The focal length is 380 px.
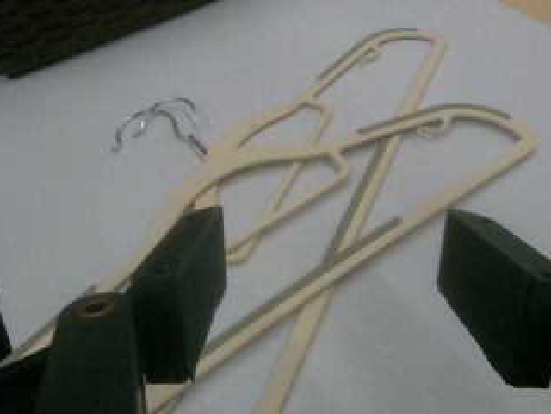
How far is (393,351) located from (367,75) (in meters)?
0.231

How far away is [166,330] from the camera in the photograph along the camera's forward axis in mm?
71

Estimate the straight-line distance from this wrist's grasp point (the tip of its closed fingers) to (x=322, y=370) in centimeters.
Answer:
11.8

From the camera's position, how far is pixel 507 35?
338mm

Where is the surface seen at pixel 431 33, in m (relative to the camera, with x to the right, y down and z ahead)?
(0.148, -0.165, 0.345)

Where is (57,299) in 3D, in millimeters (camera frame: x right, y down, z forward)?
(-132, 56, 235)

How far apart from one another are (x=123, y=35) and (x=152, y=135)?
0.479 ft

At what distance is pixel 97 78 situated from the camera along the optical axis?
1.144 ft

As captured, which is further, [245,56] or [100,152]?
[245,56]

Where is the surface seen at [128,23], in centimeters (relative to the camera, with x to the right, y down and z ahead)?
(-14.2, -17.8, 37.1)

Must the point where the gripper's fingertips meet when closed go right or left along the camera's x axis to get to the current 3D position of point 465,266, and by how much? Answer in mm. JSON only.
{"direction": "right", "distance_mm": 30}

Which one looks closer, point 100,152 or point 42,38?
point 100,152

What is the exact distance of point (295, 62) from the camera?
1.113 ft

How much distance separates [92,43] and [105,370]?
390 mm

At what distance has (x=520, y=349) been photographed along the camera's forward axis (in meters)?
0.069

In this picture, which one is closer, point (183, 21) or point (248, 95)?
point (248, 95)

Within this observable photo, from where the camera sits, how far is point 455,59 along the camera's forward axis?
0.325 metres

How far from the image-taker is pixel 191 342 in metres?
0.076

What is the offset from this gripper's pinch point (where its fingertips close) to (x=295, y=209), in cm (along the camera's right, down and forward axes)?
(-0.2, -0.5, 14.2)

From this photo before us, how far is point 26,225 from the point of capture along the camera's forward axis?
0.267 m

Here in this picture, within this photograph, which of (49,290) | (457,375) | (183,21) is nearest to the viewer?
(457,375)

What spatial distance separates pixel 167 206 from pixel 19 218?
0.105m

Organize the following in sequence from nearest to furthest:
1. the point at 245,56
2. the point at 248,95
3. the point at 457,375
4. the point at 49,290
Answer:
the point at 457,375
the point at 49,290
the point at 248,95
the point at 245,56

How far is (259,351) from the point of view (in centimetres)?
20.6

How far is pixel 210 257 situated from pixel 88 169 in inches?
9.45

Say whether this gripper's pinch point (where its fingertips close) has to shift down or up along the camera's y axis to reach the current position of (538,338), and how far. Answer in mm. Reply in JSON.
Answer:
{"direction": "down", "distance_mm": 19}

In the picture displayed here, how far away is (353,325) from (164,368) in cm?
15.5
